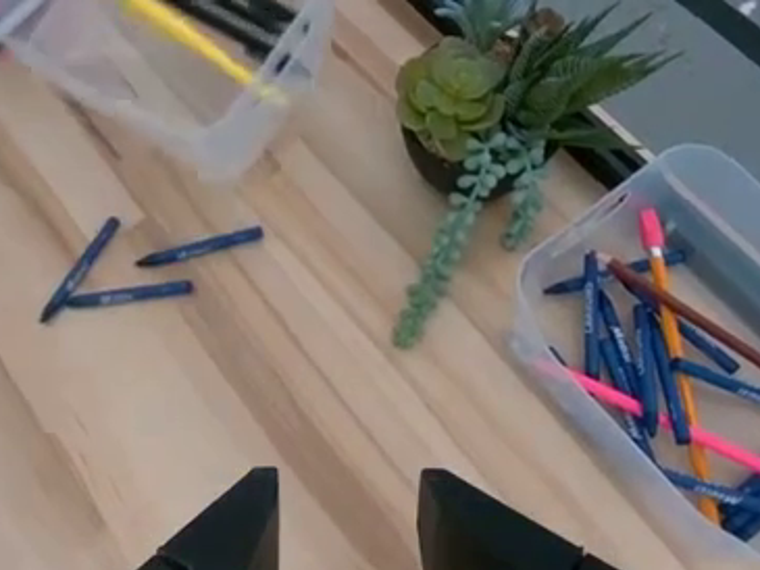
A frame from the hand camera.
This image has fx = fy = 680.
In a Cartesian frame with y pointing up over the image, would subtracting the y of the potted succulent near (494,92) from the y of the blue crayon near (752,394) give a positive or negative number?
negative
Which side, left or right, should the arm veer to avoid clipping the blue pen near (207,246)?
right
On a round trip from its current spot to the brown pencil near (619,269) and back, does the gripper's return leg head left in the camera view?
yes
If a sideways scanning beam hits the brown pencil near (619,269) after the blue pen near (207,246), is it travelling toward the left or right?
right
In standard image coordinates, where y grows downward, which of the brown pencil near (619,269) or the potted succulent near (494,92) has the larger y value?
the brown pencil
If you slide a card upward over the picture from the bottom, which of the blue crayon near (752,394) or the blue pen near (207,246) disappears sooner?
the blue crayon
